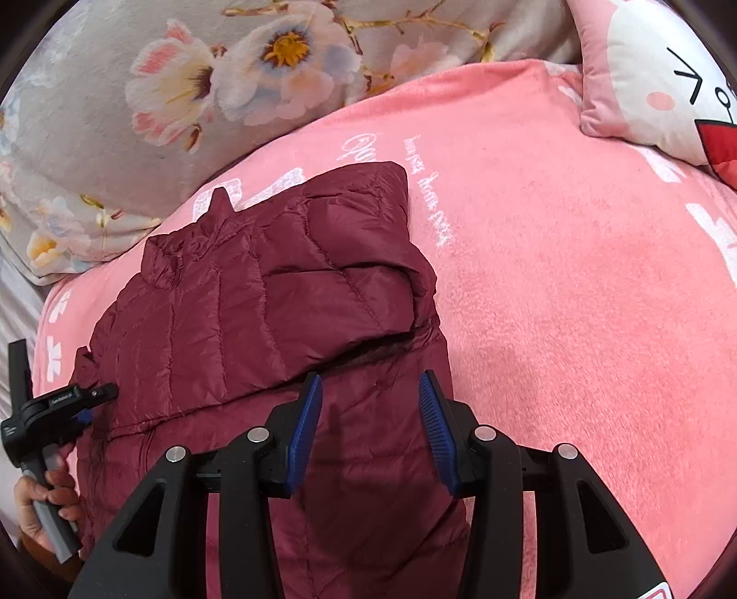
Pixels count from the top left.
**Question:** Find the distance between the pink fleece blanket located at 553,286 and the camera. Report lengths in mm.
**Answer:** 161mm

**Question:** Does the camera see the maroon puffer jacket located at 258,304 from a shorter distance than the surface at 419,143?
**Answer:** yes

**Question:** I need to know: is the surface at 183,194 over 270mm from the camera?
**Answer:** yes

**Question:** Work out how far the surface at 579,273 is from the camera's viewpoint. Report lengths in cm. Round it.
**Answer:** 16cm

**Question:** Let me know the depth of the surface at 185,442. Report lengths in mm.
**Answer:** 167mm

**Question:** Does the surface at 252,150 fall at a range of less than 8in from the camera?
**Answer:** no

